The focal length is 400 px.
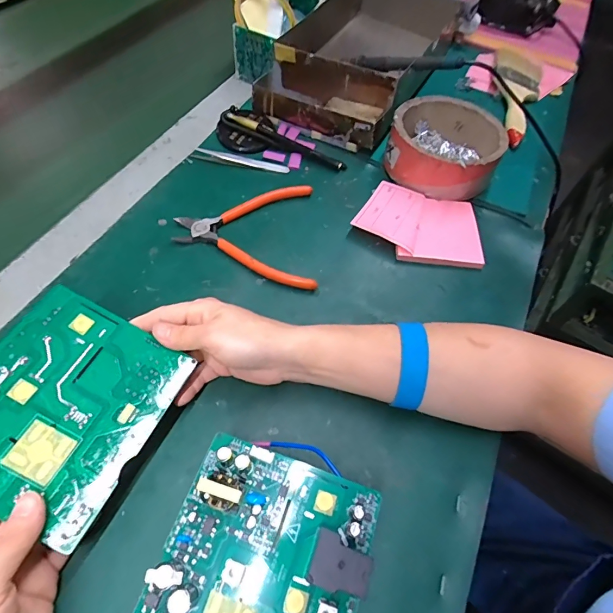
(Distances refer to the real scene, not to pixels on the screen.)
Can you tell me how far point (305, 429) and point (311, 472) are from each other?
0.049 metres

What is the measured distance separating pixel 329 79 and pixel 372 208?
0.573ft

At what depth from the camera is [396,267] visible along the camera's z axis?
398mm

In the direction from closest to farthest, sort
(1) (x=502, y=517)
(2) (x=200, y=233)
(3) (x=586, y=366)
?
(3) (x=586, y=366), (2) (x=200, y=233), (1) (x=502, y=517)

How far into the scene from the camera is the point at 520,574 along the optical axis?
0.388 metres

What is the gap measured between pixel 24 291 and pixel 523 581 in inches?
20.83

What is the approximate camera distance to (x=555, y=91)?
1.923 feet

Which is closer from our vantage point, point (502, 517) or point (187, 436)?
point (187, 436)

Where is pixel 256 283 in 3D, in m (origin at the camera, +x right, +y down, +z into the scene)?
(-0.046, -0.021, 0.376)

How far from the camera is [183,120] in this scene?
1.631ft

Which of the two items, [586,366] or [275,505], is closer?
[275,505]

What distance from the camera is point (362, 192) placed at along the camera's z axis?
0.452 meters

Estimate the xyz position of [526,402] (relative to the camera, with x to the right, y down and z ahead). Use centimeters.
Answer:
(15.1, 6.6, 27.7)

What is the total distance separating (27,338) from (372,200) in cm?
33.4

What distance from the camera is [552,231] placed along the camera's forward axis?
1.181m

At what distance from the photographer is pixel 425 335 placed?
29.0 cm

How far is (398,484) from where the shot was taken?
29.1 centimetres

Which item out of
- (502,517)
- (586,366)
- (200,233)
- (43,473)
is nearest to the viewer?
(43,473)

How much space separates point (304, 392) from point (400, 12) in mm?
623

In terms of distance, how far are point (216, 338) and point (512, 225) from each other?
0.349m

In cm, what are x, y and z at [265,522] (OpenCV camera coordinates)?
(-2.5, 13.1, 24.5)

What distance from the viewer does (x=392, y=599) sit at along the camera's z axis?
25.2cm

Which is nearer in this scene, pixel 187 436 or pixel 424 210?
pixel 187 436
